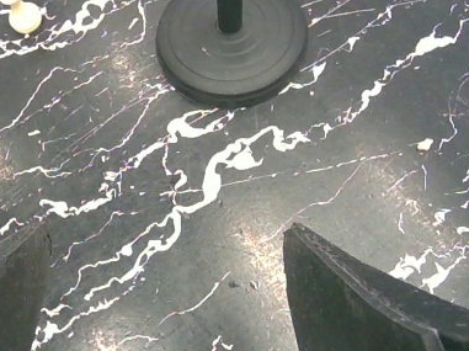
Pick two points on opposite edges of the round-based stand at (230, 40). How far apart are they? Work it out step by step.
Real size ≈ 10.6 cm
Edge pixels: (156, 40), (305, 40)
Size in pixels = 305 - 156 = 149 px
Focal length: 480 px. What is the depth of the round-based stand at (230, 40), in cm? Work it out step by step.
Depth = focal length * real size / size in pixels = 480 * 10.6 / 149 = 34.1 cm
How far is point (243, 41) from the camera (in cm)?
33.5
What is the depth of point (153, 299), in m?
0.304
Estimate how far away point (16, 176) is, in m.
0.346
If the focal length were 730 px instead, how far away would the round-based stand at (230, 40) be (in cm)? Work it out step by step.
Depth = focal length * real size / size in pixels = 730 * 10.6 / 149 = 51.9 cm
